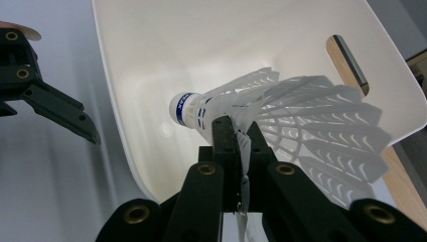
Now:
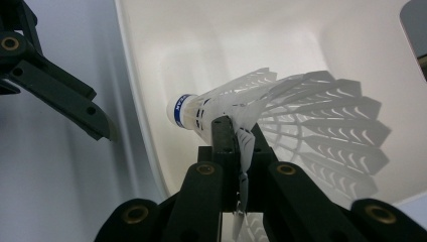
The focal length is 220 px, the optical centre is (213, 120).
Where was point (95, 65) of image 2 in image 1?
[77, 94]
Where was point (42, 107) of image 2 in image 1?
[27, 133]
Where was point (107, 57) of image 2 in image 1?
[88, 88]
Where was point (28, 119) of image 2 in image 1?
[13, 145]
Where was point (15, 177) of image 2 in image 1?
out of view
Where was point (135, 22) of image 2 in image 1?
[113, 58]
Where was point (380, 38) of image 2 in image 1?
[316, 65]
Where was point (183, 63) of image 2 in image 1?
[156, 90]
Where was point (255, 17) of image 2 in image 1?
[216, 51]
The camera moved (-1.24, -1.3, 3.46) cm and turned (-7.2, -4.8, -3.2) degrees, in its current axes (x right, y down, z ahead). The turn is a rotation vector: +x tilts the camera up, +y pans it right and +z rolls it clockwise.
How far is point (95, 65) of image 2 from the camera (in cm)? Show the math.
Match in image 1: (77, 94)
Lens distortion: small
Corrected for the turn = (77, 94) rotated by (7.2, 4.8, 3.2) degrees = (101, 60)
Parallax in x = 101 - 95 = 6 px, too small to triangulate
Depth: about 21.6 cm
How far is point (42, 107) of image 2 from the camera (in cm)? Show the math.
Match in image 1: (27, 133)
Lens distortion: small
Corrected for the turn = (27, 133) rotated by (7.2, 4.8, 3.2) degrees = (56, 96)
Parallax in x = 56 - 42 = 14 px
Pixels from centre = 56 - 213 = -157 px
Depth = (focal length * move right - pixels from centre * move ahead) / parallax = (220 * (-1.24) - (-157) * 3.46) / 14 = (-272.8 - (-543.22)) / 14 = 270.42 / 14 = 19.3 cm
